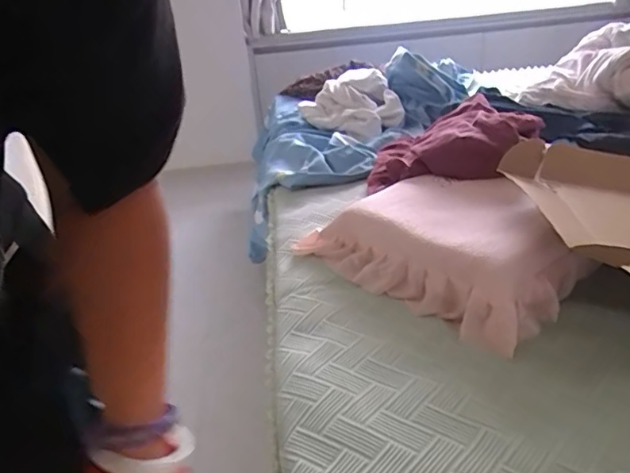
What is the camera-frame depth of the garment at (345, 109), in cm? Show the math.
Edges: (303, 118), (385, 76)
Actual size across the line of sight ≈ 27.5 cm
Apparent size = √((385 − 303)² + (118 − 76)²) = 92 px
Focal length ≈ 520 px
Distance from the camera = focal length × actual size ÷ apparent size = 520 × 27.5 ÷ 92 = 155.4 cm
